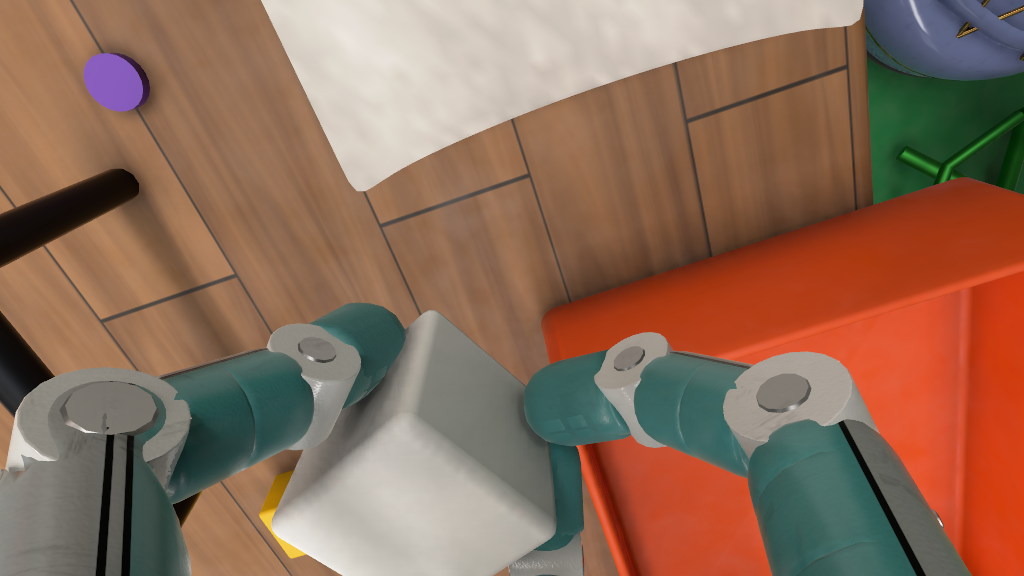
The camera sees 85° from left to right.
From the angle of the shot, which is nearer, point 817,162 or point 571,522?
point 571,522

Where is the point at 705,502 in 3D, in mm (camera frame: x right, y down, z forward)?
(194, 215, 564)

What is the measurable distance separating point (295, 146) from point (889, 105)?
1.279 m

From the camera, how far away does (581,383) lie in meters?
0.113

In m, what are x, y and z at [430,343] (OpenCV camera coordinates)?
(-0.017, 0.011, 0.115)

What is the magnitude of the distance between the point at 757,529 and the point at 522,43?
0.526 metres

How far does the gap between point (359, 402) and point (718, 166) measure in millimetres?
383

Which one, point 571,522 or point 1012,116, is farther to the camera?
point 1012,116

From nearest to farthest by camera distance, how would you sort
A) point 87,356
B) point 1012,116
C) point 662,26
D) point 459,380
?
point 459,380 < point 662,26 < point 87,356 < point 1012,116

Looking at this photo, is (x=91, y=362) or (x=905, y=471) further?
(x=91, y=362)

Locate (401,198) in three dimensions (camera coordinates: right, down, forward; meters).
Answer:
(-0.083, -0.067, 0.423)

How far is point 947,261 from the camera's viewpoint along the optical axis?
1.162ft

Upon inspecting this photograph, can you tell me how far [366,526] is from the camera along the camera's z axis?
103 millimetres

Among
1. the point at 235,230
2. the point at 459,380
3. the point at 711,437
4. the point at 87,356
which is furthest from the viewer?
the point at 87,356

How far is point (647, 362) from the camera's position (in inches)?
4.14

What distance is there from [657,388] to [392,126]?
341 mm

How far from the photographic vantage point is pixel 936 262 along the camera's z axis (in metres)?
0.357

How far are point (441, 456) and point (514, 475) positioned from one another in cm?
1.7

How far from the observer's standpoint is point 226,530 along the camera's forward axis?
1.810 feet

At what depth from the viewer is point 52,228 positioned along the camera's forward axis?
0.322 metres

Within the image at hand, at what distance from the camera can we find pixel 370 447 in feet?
0.315

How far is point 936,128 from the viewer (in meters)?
1.228

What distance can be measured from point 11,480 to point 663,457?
534mm
